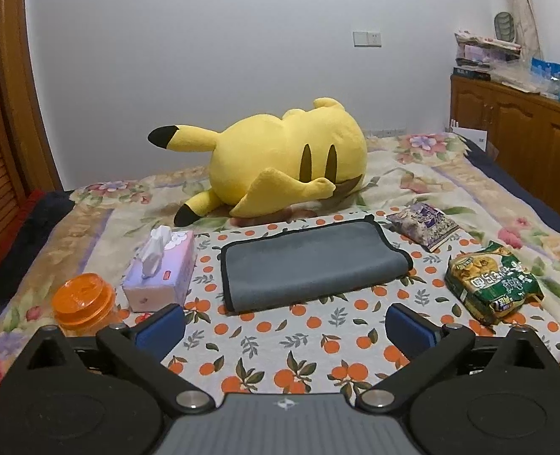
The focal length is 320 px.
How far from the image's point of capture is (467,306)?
397 mm

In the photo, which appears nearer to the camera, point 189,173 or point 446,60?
point 189,173

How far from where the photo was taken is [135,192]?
0.91m

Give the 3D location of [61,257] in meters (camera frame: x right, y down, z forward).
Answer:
(-0.501, 0.066, 0.590)

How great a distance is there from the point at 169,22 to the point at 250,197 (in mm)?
1356

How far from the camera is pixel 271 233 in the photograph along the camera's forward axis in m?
0.64

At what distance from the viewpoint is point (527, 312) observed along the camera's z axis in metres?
0.36

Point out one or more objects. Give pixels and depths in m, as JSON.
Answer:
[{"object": "orange-print cloth", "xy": [285, 347], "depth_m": 0.387}, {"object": "orange jar", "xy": [82, 307], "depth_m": 0.281}, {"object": "yellow plush", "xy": [285, 161], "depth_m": 0.695}, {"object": "tissue box", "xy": [160, 275], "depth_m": 0.449}, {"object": "grey towel", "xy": [312, 265], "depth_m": 0.507}, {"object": "green bag", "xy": [491, 284], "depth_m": 0.380}]

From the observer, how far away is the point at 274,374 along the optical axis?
352 mm

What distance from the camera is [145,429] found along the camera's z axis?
46mm

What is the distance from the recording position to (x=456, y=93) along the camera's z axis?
164.8 centimetres

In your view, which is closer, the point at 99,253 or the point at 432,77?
the point at 99,253

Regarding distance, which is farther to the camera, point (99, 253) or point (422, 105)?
point (422, 105)

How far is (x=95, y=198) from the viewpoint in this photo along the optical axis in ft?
2.83

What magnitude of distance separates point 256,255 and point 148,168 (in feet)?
4.78

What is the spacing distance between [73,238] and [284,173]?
54.7 cm

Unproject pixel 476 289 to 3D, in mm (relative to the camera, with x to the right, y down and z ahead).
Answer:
(281, 88, 380)

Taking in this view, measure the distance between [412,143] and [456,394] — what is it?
1140mm
